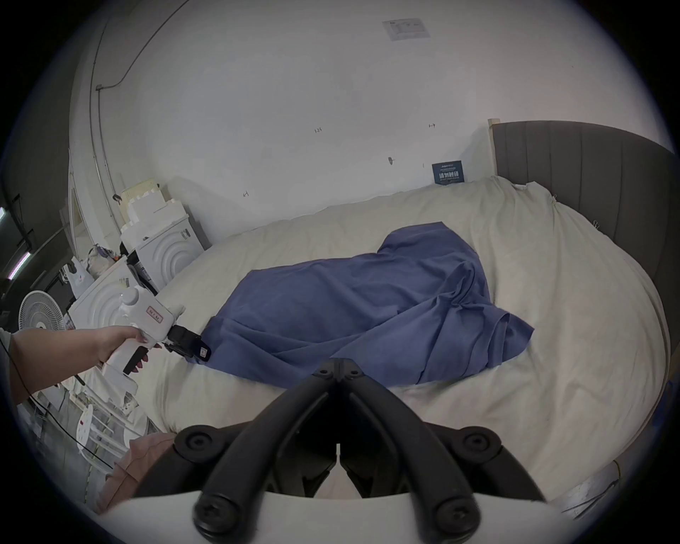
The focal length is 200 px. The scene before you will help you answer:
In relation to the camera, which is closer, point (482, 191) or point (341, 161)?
point (482, 191)

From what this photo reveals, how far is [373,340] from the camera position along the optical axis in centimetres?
27.7

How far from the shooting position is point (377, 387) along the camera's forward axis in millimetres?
75

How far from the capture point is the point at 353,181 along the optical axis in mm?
1080

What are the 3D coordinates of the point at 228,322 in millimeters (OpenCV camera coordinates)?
(-266, 120, 421)

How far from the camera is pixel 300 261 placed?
1.952ft

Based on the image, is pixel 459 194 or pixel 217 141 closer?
pixel 459 194

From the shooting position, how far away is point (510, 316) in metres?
0.207

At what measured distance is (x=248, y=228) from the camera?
1.406 metres

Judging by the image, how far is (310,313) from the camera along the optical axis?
0.388m

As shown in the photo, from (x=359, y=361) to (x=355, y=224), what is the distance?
1.792 feet

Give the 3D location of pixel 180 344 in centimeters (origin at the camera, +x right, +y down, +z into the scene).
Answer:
(-32.6, 14.7, 30.7)

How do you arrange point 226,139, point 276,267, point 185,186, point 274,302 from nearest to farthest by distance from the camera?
point 274,302
point 276,267
point 226,139
point 185,186

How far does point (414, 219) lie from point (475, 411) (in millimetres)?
555

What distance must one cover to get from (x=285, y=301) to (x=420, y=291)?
289 millimetres

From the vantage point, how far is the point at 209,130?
3.284ft

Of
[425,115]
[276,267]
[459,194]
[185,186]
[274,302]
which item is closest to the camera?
[274,302]

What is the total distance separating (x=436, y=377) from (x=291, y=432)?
8.72 inches

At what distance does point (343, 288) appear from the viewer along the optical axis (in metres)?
0.412

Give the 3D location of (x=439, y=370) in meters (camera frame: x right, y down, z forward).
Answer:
(0.124, 0.123, 0.212)

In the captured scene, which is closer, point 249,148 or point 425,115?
point 425,115

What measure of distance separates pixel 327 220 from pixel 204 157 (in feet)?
3.839

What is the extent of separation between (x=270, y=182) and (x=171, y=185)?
1124mm
